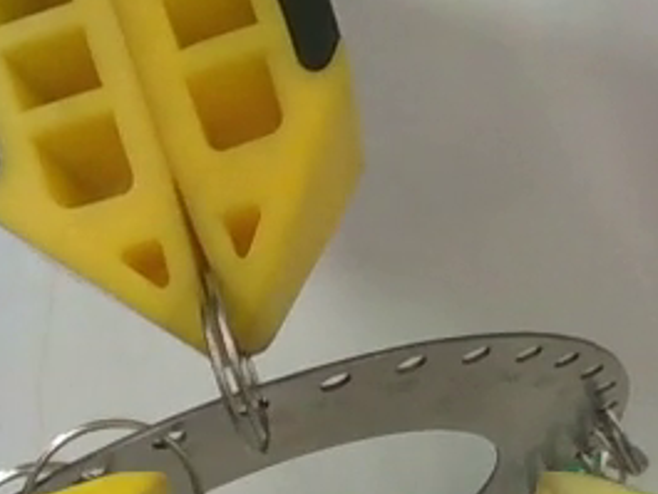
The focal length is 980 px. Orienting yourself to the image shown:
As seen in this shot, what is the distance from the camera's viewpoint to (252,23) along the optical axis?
123 millimetres

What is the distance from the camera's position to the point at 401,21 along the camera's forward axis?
0.358 meters

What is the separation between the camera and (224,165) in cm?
11.9

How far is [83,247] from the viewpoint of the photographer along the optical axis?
11.9 cm

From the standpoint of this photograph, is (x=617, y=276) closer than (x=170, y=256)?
No

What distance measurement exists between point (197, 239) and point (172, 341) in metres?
0.169

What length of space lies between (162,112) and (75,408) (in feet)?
0.571

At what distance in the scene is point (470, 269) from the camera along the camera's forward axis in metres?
0.301

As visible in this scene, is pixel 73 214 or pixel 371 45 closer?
pixel 73 214

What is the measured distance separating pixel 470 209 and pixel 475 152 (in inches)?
0.93

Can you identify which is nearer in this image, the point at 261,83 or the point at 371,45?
the point at 261,83

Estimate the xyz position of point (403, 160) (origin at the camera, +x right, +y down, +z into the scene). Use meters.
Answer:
(0.025, -0.029, 0.323)

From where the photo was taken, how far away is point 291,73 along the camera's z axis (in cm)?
11.9

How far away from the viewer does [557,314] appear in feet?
0.964

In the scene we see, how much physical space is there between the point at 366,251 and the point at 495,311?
4.3 centimetres

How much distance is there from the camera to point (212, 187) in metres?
0.119

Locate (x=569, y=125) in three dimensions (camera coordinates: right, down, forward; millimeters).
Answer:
(83, -42, 333)
